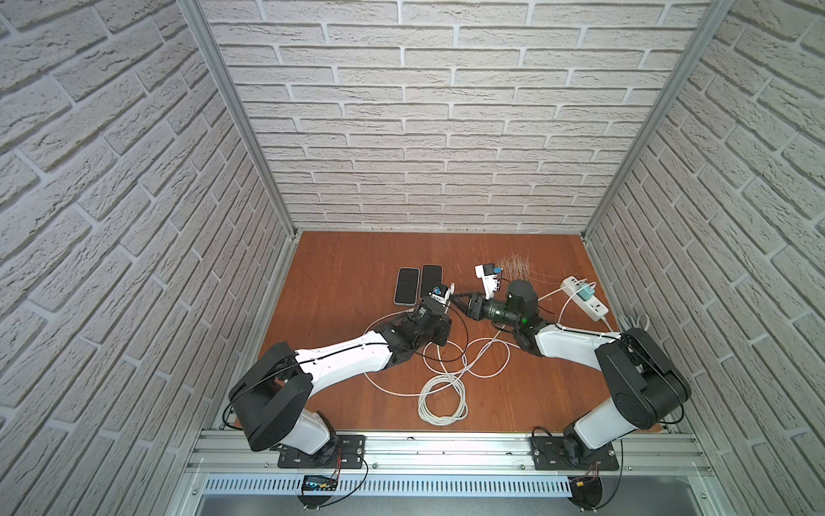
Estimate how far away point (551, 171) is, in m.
1.064
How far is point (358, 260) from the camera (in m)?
1.145
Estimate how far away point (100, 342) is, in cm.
52.4
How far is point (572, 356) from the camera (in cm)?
58.8
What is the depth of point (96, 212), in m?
0.512
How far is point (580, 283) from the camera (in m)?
1.035
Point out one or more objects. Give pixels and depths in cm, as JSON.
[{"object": "teal charger plug", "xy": [585, 293], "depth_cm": 97.5}]
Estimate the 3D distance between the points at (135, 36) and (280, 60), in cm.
29.9
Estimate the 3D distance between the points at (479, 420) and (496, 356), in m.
0.185
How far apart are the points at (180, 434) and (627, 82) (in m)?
1.421
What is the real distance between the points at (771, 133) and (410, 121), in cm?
80.0
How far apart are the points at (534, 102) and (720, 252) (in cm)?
58.7
